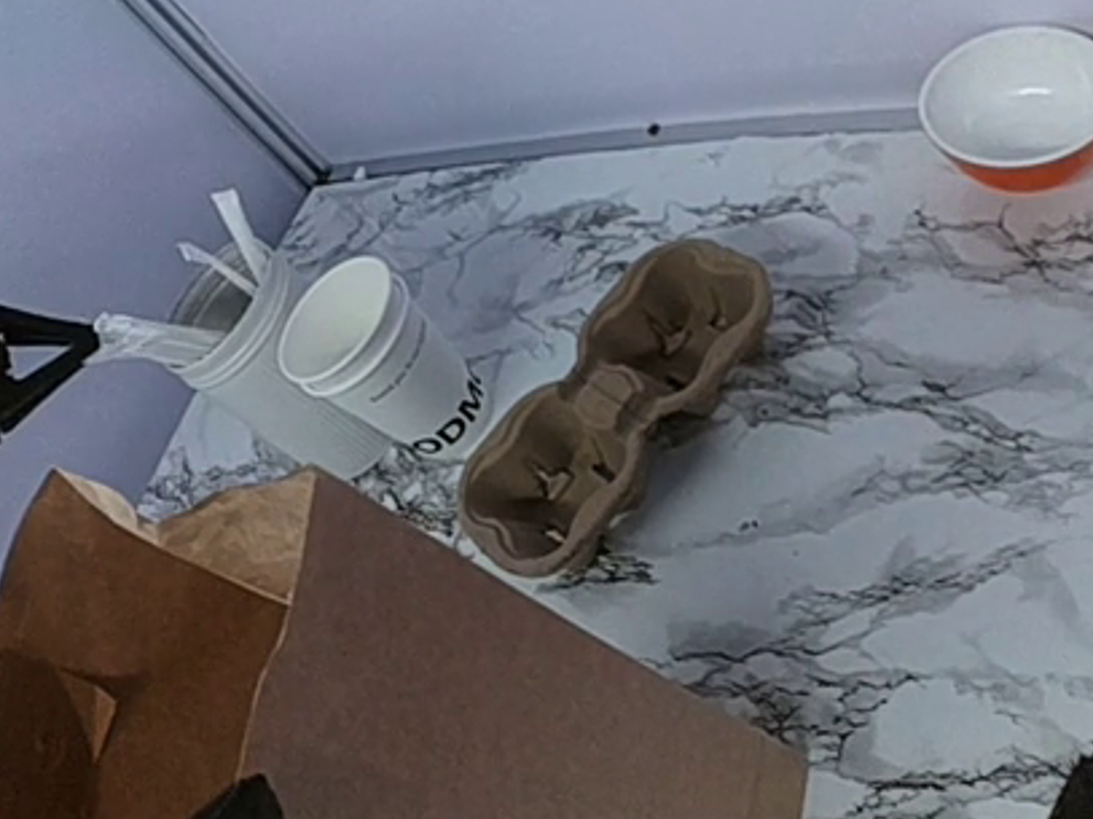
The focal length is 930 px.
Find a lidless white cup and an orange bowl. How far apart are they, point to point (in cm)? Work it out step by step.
Lidless white cup: pixel (363, 350), depth ≈ 50.3 cm
Orange bowl: pixel (1019, 108), depth ≈ 50.9 cm
Gap in the image plane ≈ 40.6 cm
Depth gap = 50.9 − 50.3 = 0.6 cm
Distance = √(gap in the image plane² + depth gap²) = √(40.6² + 0.6²) = 40.6 cm
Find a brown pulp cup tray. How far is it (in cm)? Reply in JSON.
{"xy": [554, 473], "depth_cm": 53.2}
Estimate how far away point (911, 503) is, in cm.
44.1
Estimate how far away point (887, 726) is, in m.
0.39
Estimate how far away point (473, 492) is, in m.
0.51
